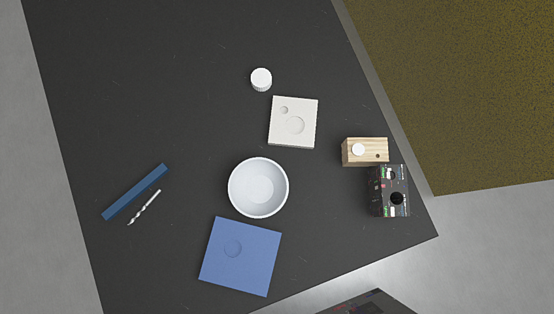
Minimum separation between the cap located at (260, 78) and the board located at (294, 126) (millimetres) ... 20 mm
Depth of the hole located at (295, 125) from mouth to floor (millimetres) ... 5 mm
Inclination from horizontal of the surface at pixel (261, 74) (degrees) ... 0°
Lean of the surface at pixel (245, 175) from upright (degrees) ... 43°
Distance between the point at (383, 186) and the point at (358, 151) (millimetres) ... 68 mm
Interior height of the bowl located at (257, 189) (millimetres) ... 33 mm
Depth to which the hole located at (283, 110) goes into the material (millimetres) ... 7 mm
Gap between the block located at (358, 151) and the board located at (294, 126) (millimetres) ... 50 mm
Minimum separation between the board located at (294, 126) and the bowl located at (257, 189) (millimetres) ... 37 mm
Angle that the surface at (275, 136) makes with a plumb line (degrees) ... 90°
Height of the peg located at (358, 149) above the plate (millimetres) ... 8 mm
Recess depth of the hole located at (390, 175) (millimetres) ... 7 mm
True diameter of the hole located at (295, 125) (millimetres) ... 35 mm
